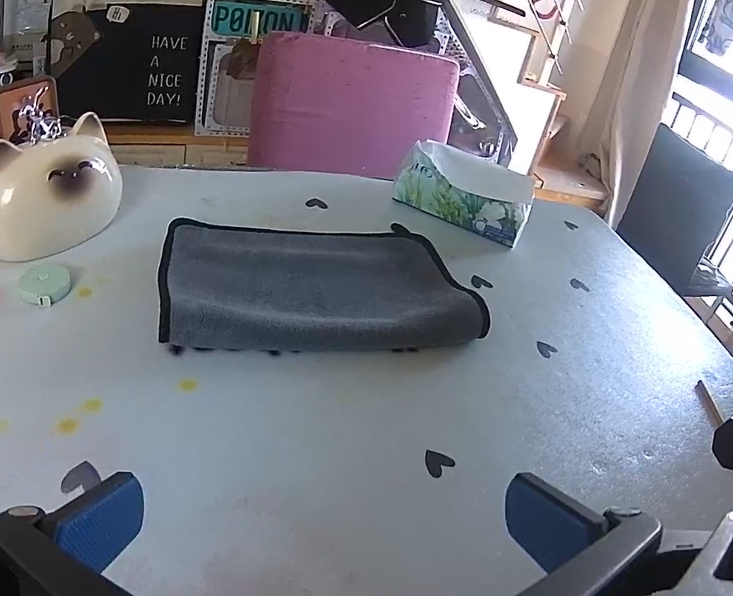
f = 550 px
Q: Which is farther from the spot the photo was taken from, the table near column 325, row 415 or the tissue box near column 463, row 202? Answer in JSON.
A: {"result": "tissue box"}
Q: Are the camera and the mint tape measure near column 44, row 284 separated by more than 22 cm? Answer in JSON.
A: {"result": true}
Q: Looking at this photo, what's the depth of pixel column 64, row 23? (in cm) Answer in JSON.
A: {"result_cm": 162.3}
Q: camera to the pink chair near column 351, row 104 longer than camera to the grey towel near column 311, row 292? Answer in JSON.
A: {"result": true}
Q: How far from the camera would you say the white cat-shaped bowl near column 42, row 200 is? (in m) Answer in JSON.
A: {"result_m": 0.436}
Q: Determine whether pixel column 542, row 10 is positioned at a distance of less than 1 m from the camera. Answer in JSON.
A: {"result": false}
